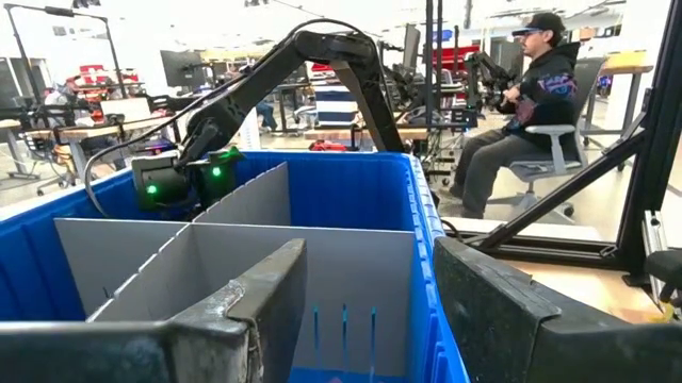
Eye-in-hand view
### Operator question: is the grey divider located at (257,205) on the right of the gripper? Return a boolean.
false

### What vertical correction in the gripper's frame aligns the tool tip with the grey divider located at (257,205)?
down by 12.7 cm

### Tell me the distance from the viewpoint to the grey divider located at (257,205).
around 49.2 cm

